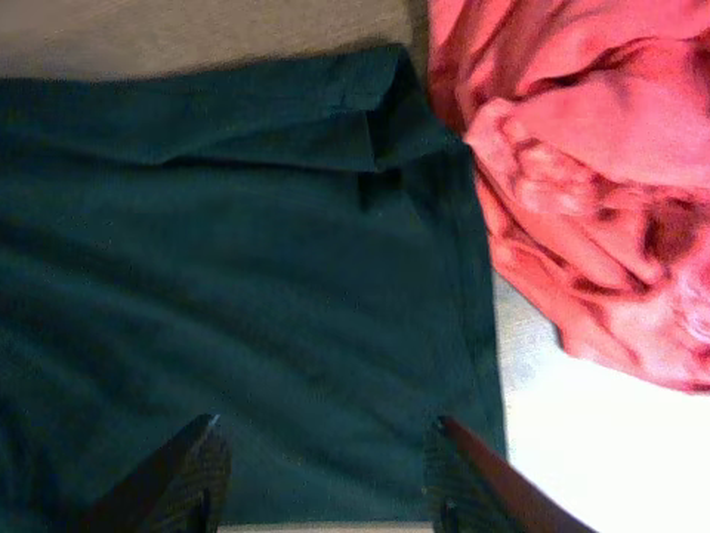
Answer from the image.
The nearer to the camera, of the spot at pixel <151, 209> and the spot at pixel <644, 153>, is the spot at pixel <644, 153>.
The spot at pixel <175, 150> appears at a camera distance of 0.325 m.
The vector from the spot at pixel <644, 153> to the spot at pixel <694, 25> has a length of 0.078 m.
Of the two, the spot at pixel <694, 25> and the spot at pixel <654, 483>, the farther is the spot at pixel <654, 483>.
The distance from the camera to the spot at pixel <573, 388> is 0.333 m.
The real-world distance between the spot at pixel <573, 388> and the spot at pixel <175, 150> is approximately 0.317 m.
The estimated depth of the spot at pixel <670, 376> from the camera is 0.318 m.
